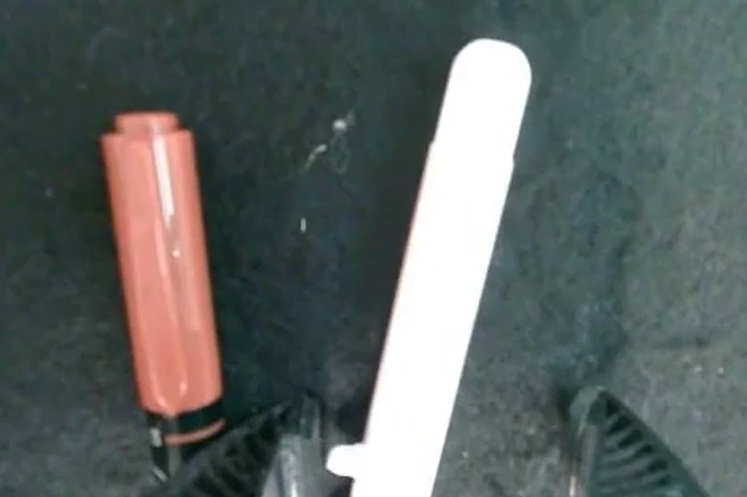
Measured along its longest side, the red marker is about 51 millimetres.
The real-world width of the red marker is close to 13 millimetres.
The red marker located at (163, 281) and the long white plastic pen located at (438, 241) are 41 millimetres apart.
